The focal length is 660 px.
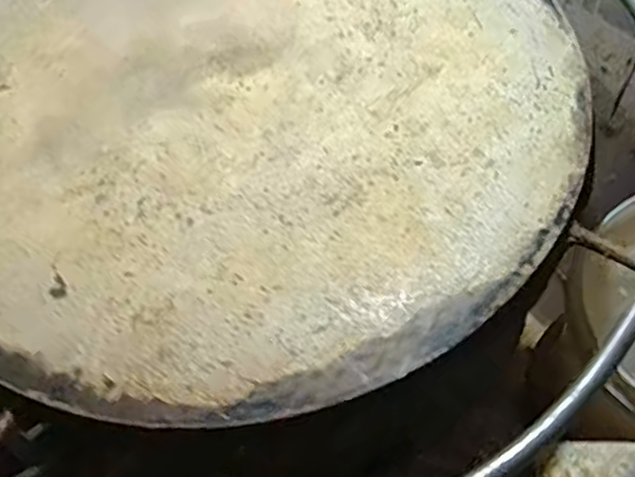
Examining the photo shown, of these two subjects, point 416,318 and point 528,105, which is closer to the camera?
point 416,318

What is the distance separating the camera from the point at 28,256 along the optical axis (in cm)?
58.9

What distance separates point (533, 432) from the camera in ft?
1.535

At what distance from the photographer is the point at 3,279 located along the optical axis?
0.582 metres

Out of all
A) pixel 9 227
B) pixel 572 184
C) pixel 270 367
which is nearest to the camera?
pixel 270 367

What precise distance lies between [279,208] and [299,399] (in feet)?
0.557

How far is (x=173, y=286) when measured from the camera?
549mm

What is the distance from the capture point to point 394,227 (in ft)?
1.798

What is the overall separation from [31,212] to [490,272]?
39.4cm

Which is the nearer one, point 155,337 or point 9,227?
point 155,337

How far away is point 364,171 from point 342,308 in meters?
0.132

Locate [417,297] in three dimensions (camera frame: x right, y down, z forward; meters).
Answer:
(0.080, 0.047, 0.511)

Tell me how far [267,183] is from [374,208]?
3.79 inches

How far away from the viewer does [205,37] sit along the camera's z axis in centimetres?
69.4

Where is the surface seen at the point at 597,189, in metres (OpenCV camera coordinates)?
(0.456, -0.078, 1.035)

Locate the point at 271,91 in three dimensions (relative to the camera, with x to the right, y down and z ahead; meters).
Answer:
(-0.038, -0.133, 0.647)

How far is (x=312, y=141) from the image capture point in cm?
60.8

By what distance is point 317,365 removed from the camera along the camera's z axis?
0.496m

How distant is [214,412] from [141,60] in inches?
14.11

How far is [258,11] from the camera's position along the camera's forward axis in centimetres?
70.9

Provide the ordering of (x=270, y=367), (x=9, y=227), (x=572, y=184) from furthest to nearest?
(x=9, y=227) → (x=572, y=184) → (x=270, y=367)

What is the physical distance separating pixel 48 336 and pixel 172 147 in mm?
193
